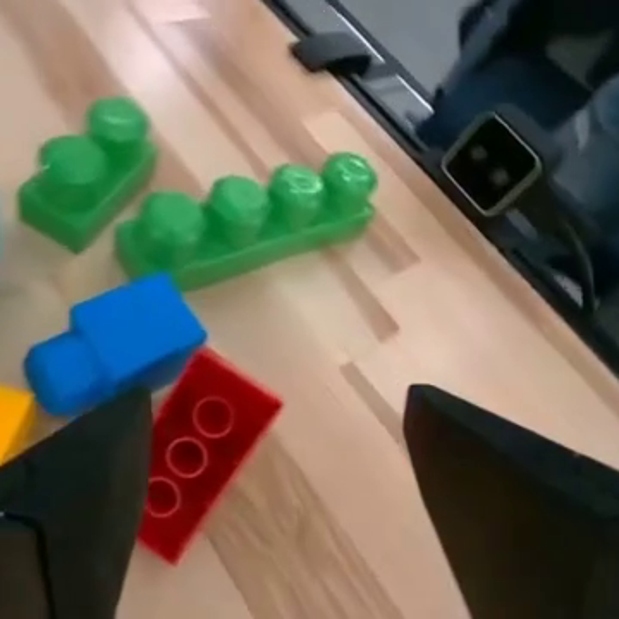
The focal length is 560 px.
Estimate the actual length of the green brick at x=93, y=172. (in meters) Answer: 0.067
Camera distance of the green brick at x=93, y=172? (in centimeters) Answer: 21.7
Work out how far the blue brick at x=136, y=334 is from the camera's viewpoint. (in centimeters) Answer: 19.1
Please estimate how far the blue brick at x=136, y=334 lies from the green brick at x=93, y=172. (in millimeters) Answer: 71
